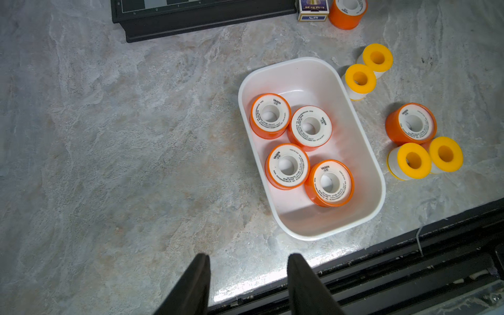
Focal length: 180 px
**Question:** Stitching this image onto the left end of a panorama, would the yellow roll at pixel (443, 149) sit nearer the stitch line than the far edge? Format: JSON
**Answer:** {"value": "yes"}

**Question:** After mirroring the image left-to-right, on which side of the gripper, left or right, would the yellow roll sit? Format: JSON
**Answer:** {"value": "left"}

